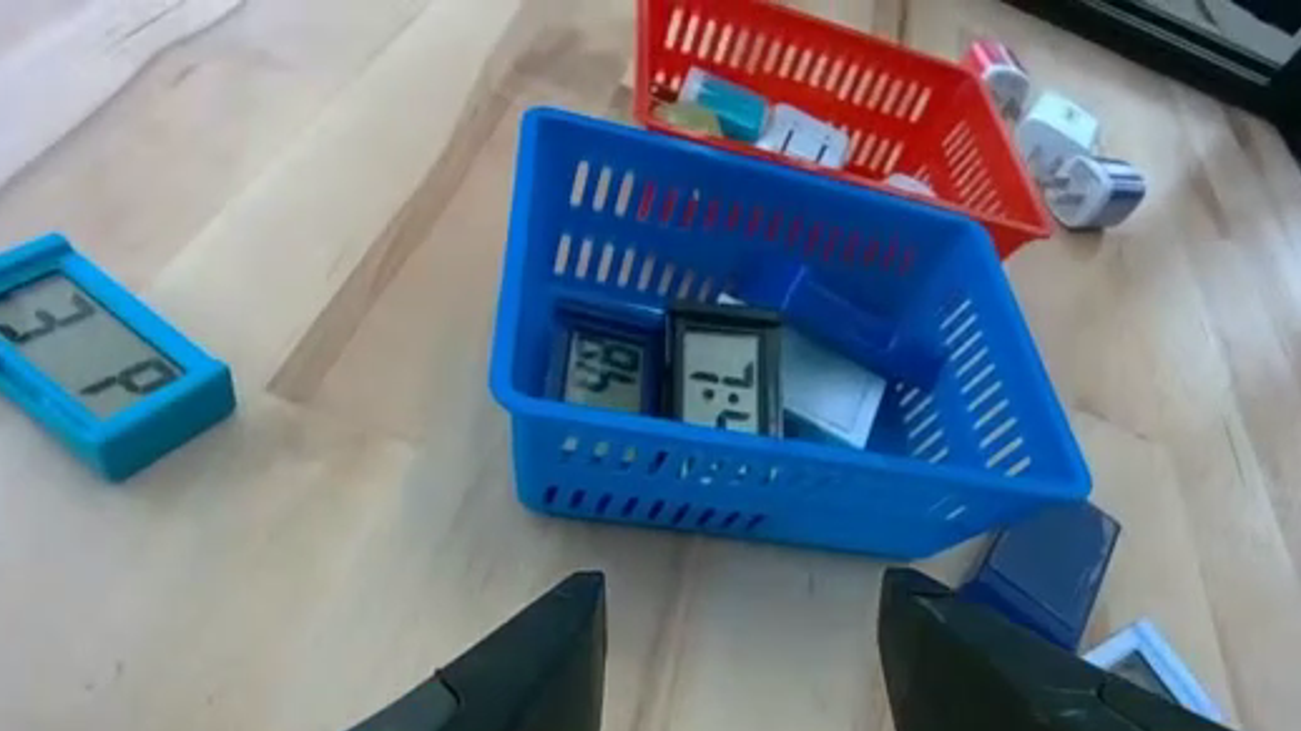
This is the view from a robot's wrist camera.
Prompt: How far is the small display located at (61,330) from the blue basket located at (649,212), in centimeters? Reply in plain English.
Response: As the crow flies, the small display located at (61,330) to the blue basket located at (649,212) is 16.1 centimeters.

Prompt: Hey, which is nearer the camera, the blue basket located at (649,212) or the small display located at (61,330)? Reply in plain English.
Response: Comparing how far the blue basket located at (649,212) and the small display located at (61,330) are from the camera, the nearer is the small display.

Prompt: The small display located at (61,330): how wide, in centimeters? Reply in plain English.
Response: A grasp on the small display located at (61,330) requires a jaw opening of about 2.0 centimeters.

